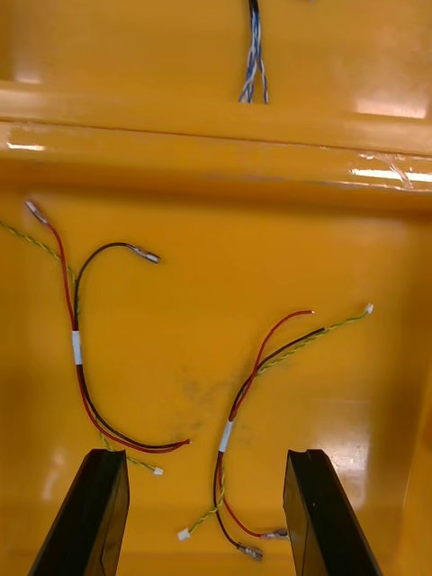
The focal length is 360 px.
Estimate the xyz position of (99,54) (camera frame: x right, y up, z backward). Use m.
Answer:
(-0.063, 0.134, -0.202)

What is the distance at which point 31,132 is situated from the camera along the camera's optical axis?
0.487 ft

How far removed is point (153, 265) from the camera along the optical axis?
0.741 ft

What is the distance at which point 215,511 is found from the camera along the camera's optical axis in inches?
10.32

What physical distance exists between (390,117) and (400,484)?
0.847ft

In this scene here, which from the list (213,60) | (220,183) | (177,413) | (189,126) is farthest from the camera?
(177,413)

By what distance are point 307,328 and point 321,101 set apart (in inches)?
5.61

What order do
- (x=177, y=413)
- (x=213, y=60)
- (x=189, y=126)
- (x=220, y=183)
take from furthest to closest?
(x=177, y=413) → (x=213, y=60) → (x=220, y=183) → (x=189, y=126)

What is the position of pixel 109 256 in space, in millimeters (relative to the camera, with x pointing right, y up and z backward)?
(-62, 20, -223)

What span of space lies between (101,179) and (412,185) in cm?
15.3

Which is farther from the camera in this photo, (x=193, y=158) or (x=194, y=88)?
(x=194, y=88)

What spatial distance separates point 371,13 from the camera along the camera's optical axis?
20.4cm

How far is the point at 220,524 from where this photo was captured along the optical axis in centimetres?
26.3

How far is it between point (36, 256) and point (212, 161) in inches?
5.25

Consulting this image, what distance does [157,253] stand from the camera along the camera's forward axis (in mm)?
225

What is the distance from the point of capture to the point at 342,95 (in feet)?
0.696

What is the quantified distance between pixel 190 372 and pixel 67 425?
0.093 metres

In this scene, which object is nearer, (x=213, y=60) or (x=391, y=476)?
(x=213, y=60)

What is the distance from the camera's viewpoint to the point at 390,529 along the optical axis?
0.896 ft

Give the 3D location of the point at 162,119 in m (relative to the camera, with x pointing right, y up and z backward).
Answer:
(-0.020, 0.072, -0.151)

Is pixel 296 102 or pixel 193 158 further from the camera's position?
pixel 296 102

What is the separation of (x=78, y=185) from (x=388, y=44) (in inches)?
7.97

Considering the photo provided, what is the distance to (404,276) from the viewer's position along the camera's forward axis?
23.6 centimetres
